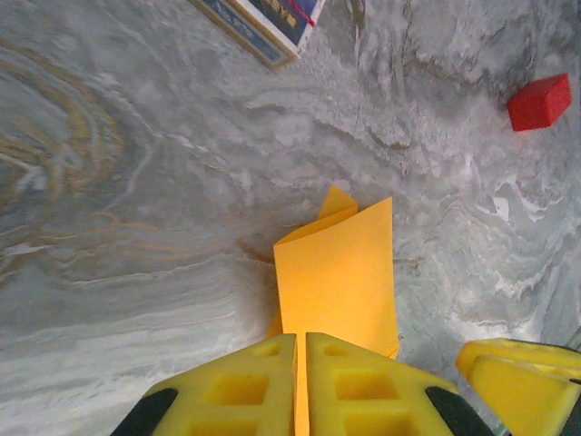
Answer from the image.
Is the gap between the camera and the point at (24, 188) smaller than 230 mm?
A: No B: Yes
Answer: B
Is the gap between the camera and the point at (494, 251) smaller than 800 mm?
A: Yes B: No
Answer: A
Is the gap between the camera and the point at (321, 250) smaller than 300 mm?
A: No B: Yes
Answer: B
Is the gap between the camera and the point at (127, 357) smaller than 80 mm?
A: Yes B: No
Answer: B
